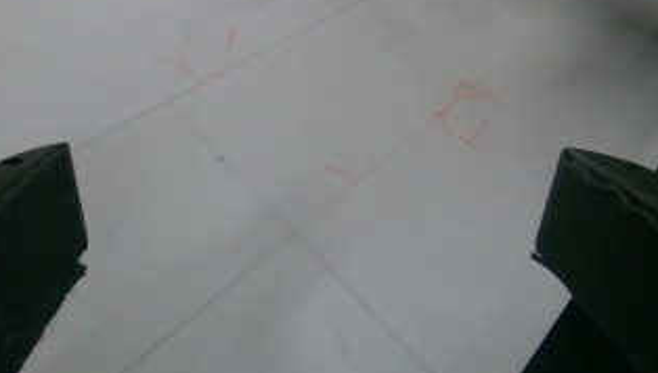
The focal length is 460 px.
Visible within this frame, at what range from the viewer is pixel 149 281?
17.2cm

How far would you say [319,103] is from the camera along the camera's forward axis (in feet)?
0.81

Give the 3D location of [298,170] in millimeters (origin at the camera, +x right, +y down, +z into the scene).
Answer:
(-15, -7, 220)

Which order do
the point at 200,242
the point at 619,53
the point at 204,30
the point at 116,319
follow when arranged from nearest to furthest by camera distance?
the point at 116,319
the point at 200,242
the point at 204,30
the point at 619,53

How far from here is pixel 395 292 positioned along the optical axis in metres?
0.20

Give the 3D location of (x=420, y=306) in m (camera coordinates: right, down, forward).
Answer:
(0.039, 0.053, 0.201)

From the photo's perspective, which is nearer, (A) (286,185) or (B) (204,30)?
(A) (286,185)

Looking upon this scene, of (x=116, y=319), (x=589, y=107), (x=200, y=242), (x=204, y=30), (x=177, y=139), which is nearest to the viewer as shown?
(x=116, y=319)

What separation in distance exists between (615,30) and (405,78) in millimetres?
197

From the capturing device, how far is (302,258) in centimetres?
19.6

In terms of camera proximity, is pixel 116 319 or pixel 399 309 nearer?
pixel 116 319

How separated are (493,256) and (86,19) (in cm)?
24.1

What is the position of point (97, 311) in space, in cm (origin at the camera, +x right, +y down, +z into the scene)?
(-8.7, 4.7, 16.1)

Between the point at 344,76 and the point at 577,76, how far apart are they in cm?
16.7

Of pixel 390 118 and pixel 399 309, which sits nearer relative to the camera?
pixel 399 309

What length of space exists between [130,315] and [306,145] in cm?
11.4

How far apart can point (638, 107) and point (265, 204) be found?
10.48 inches

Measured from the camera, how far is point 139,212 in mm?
186

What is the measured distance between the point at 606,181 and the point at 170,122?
0.18 m

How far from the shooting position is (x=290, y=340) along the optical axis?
0.579ft

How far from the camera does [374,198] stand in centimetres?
22.4

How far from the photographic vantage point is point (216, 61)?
0.24 meters

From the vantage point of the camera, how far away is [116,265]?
17.2cm
